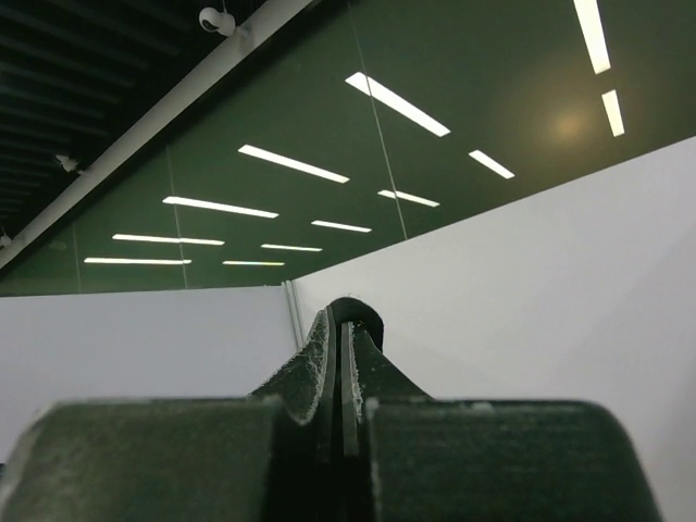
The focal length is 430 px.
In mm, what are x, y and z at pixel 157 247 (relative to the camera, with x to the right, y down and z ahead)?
(-1218, -94, 2732)

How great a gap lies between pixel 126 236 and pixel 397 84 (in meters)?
2.061

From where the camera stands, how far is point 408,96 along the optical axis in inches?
67.80

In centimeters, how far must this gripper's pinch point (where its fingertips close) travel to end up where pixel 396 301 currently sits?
100.2

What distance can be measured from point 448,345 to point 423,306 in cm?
11.5

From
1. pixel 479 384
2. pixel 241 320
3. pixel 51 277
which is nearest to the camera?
pixel 479 384

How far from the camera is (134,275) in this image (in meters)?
2.943

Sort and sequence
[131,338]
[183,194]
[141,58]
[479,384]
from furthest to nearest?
[183,194] > [141,58] > [479,384] > [131,338]

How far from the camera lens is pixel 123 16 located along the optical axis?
1787mm

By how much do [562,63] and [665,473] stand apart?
1.259 meters

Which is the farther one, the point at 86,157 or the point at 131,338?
the point at 86,157

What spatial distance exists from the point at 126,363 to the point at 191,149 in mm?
1759

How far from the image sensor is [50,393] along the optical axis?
75.9cm

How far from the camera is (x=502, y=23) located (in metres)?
1.401

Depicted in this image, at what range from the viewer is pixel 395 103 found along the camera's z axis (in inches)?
69.17

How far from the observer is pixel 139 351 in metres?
0.911

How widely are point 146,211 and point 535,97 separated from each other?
2.295m

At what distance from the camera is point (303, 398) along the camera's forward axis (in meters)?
0.077

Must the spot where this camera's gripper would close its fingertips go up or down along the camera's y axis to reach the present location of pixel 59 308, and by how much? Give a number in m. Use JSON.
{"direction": "down", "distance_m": 0.068}

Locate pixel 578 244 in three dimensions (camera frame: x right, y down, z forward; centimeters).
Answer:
(48.3, -3.7, 87.9)

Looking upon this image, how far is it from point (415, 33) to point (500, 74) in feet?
1.123

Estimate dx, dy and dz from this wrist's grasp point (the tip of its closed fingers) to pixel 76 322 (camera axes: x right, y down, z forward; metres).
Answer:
(-0.527, 0.098, 0.678)

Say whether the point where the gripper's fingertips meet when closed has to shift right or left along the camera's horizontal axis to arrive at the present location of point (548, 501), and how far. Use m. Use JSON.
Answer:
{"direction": "right", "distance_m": 0.016}

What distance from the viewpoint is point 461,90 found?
1.626 metres

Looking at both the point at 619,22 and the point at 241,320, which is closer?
the point at 241,320

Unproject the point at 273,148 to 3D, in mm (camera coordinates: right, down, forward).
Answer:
(-364, -571, 2134)

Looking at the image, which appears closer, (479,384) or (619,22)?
(479,384)
